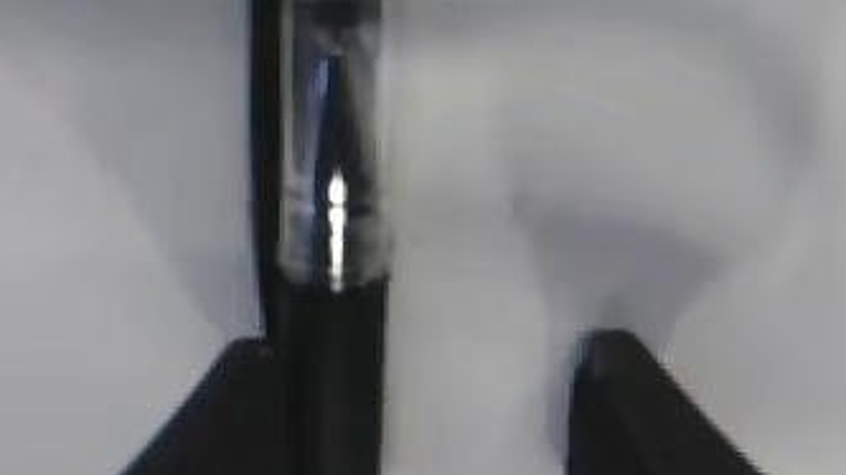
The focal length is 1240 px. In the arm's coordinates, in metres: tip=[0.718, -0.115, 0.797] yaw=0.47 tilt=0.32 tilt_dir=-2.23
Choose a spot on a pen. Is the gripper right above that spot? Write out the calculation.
Pen: pixel (334, 138)
Where the gripper would land: (425, 372)
Gap right in the image ≈ -0.007 m
Gap up in the image ≈ 0.030 m
Image right, in the arm's axes = (cos(yaw), sin(yaw)) = (cos(0.47), sin(0.47)) = (0.892, 0.453)
Image up, in the arm's axes = (-sin(yaw), cos(yaw)) = (-0.453, 0.892)
Move = gap right × image right + gap up × image up = -0.007 × (0.892, 0.453) + 0.030 × (-0.453, 0.892) = (-0.020, 0.024) m
Goal = tip + move = (0.718, -0.115) + (-0.020, 0.024) = (0.698, -0.091) m
Length of the move = √((-0.020)² + 0.024²) = 0.031 m
Lined up (within 0.02 m)? 0.031 ≥ 0.02, so no
